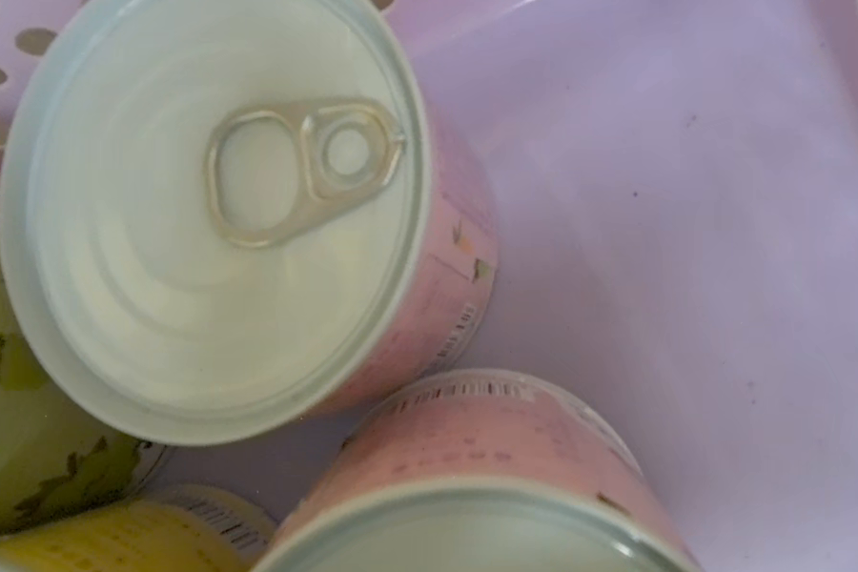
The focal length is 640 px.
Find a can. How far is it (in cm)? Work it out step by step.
Location: (252, 216)
Edges: (12, 298), (422, 104)
Size in the image = sqrt((422 - 12)^2 + (298 - 104)^2) = 454 px
Physical size ≈ 7.4 cm
Distance from the camera = focal length * physical size / size in the image = 640 * 7.4 / 454 = 10.4 cm
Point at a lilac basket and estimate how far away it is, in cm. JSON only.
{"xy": [817, 14], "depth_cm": 14.1}
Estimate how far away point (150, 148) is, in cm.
10.5
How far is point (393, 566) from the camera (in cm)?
7.2
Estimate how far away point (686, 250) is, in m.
0.144
